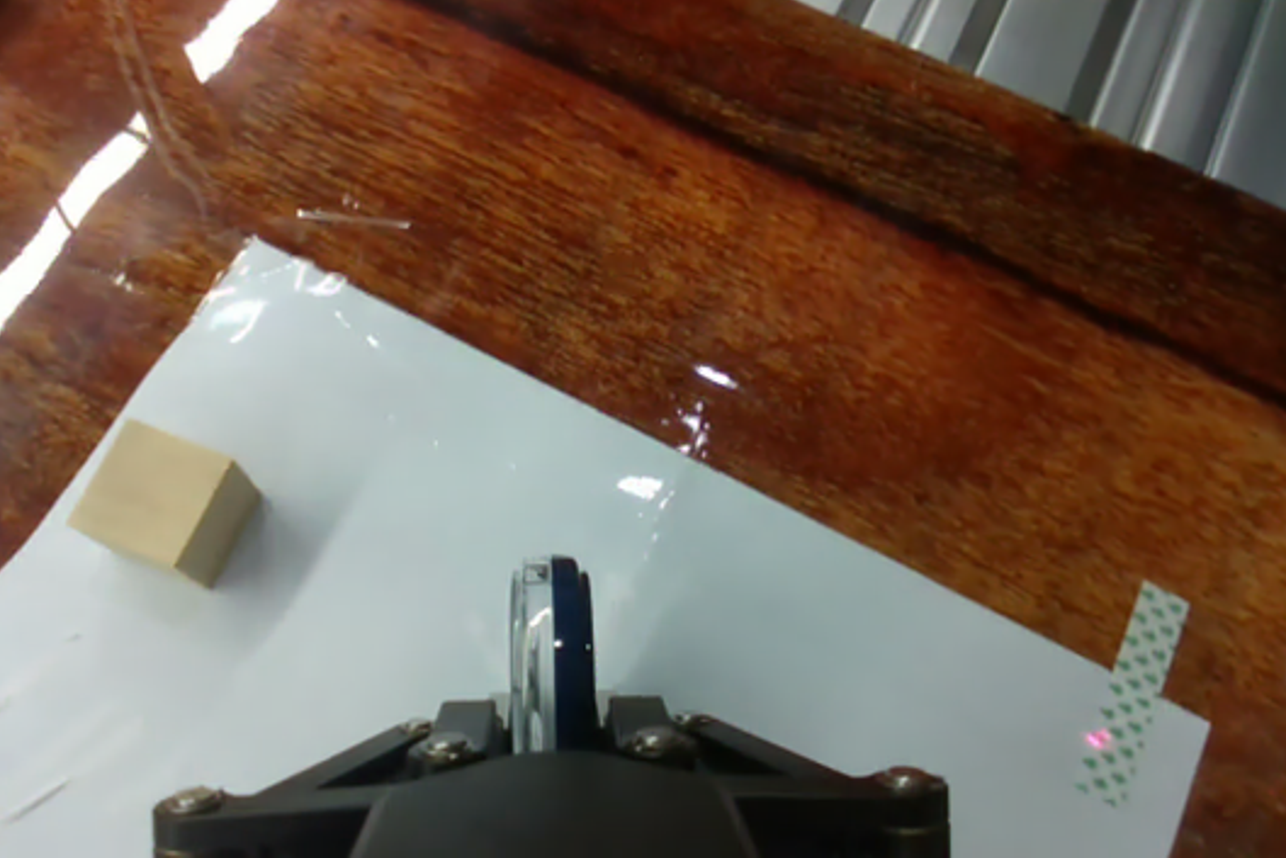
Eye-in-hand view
Input: Please report the distance between the lens and the tan cube at column 171, row 497. [cm]
Output: 27.2 cm
Input: Verify: width of the tan cube at column 171, row 497 > 6.8 cm? Write 1 for yes and 0 for no.
Output: 0
